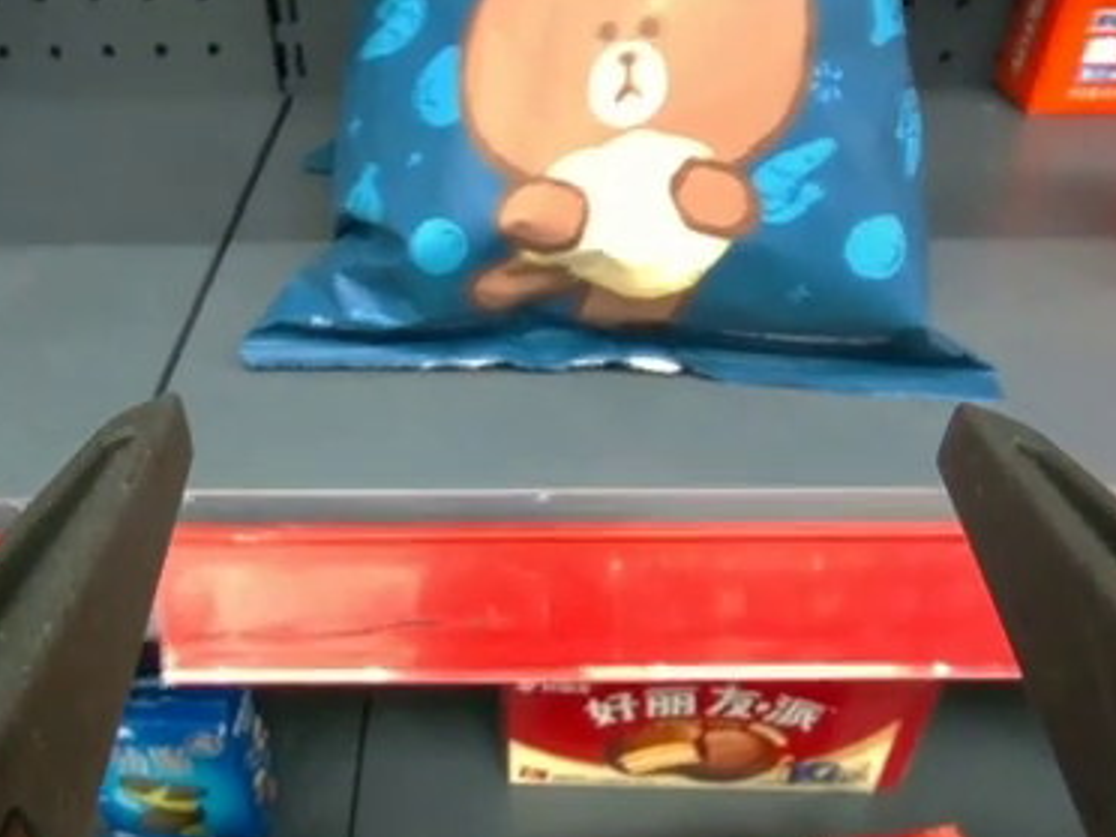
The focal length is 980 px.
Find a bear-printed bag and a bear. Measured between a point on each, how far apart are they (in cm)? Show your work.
Bear-printed bag: at (631, 136), depth ≈ 26.1 cm
Bear: at (637, 52), depth ≈ 26.2 cm
Offset in the image plane ≈ 2.3 cm
Depth offset = 26.2 - 26.1 = 0.1 cm
Total distance = √(offset in the image plane² + depth offset²) = √(2.3² + 0.1²) = 2.3 cm
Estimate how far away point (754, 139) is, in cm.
25.5
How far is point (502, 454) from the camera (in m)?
0.259
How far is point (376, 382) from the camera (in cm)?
28.5
